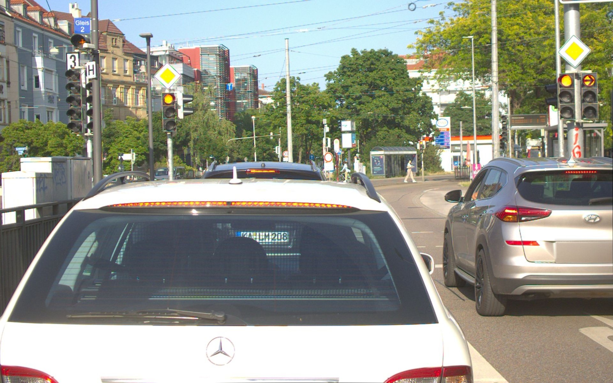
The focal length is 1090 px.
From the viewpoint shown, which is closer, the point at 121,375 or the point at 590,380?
the point at 121,375

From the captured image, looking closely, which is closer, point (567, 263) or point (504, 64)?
point (567, 263)

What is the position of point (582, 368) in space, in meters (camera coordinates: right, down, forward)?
(2.19, 1.42, 8.61)

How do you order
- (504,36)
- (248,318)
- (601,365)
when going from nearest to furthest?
(248,318), (601,365), (504,36)

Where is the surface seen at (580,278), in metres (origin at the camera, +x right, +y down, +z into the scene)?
(2.63, 0.86, 10.40)

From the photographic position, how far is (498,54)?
222ft

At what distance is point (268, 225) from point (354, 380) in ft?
2.23

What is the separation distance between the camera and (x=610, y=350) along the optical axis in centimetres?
929

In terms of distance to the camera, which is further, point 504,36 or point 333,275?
point 504,36

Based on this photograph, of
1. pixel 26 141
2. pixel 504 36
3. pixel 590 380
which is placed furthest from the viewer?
pixel 26 141

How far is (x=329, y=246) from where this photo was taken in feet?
11.9

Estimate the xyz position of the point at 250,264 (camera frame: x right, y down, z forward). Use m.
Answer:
(-0.18, 0.26, 3.70)

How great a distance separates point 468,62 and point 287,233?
66.2m

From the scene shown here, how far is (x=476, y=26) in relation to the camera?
6773 centimetres

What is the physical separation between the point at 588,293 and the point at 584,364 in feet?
5.97

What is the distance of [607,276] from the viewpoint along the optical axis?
1036cm

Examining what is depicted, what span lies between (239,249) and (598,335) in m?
7.33

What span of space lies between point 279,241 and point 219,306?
298 millimetres

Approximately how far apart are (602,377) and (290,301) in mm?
5343

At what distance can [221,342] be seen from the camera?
3.31 m

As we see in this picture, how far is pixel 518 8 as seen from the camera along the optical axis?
68582 millimetres

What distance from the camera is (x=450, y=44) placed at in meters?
71.1

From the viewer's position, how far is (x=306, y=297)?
11.4 ft
